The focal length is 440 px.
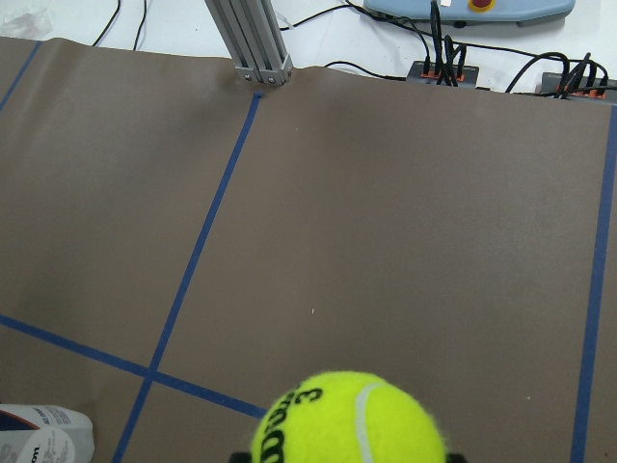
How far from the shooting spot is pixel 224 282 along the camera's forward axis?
1.585 ft

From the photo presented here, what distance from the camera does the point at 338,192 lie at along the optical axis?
0.496m

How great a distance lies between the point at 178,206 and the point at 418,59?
0.418m

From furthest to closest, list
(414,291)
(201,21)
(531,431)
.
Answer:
(201,21), (414,291), (531,431)

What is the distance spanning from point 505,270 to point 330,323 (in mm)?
178

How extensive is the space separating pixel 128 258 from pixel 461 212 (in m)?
0.375

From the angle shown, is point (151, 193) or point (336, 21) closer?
point (151, 193)

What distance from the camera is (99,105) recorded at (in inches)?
24.35

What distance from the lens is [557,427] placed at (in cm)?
37.4

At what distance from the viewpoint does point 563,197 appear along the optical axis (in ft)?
1.459

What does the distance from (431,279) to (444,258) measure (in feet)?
0.082

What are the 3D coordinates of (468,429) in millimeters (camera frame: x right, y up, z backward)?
(139, -174, -386)

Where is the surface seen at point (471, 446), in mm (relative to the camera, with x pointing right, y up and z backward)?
(140, -186, -381)

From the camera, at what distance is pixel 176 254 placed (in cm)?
50.8

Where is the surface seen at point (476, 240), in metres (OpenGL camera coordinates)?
(0.168, -0.011, -0.446)

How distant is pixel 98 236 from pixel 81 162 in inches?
4.66

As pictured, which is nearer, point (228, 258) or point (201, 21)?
point (228, 258)

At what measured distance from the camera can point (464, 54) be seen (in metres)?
0.590

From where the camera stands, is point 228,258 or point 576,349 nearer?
point 576,349

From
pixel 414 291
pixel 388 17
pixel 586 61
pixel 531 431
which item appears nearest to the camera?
pixel 531 431

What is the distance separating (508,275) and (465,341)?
7.8 cm

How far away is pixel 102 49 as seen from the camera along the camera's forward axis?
65.9 cm

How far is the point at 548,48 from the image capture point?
627 mm
